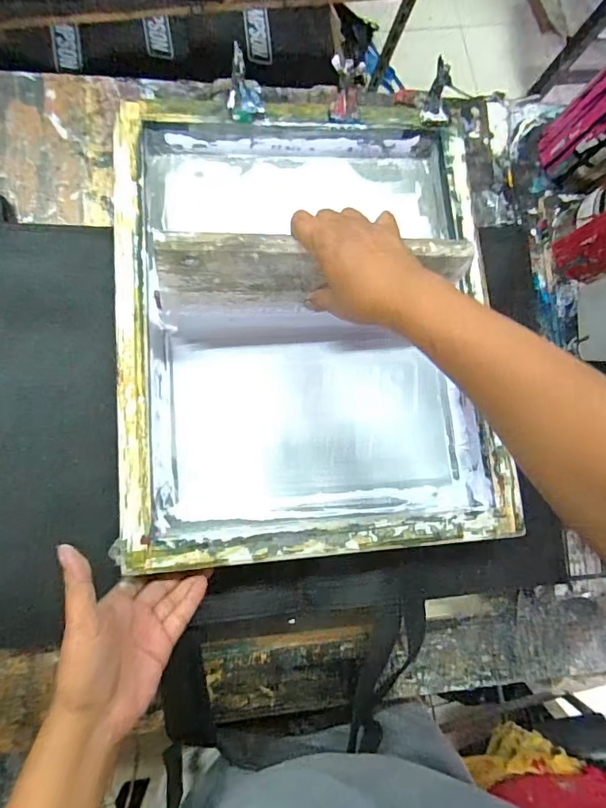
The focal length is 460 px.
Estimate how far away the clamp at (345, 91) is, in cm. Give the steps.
Edge pixels: (342, 51), (338, 123)
Actual span ≈ 8.3 cm
Apparent span = √((342 − 338)² + (123 − 51)²) = 72 px
Depth = focal length × actual span / apparent span = 460 × 8.3 / 72 = 53.0 cm
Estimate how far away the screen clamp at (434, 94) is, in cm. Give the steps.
Edge pixels: (441, 55), (432, 124)
Actual span ≈ 8.3 cm
Apparent span = √((441 − 432)² + (124 − 55)²) = 70 px
Depth = focal length × actual span / apparent span = 460 × 8.3 / 70 = 54.5 cm
